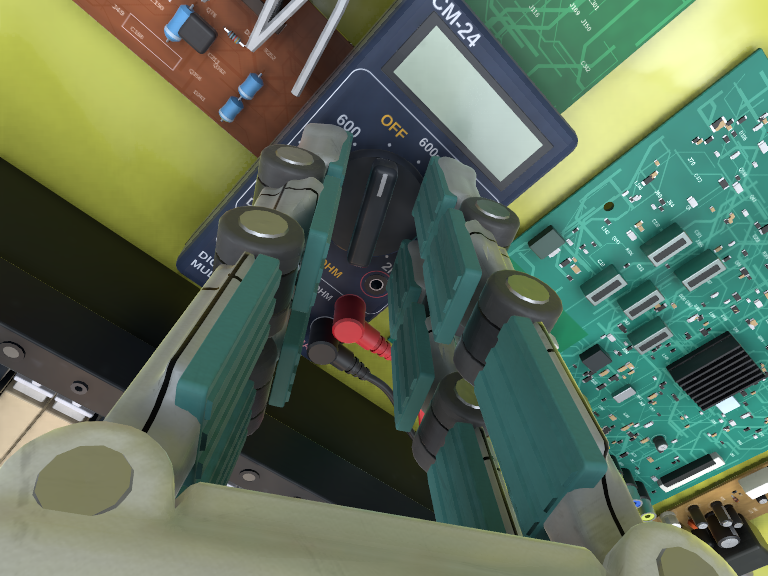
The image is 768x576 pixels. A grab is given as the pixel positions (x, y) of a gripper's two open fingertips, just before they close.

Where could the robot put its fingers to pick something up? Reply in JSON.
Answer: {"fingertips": [[606, 356], [690, 305]]}

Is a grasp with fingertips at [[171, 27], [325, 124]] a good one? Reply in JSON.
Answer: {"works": false, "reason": "blocked"}

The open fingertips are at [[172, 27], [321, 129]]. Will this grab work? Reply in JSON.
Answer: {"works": false, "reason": "blocked"}

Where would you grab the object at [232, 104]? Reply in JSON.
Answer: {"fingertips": [[186, 164], [307, 16]]}

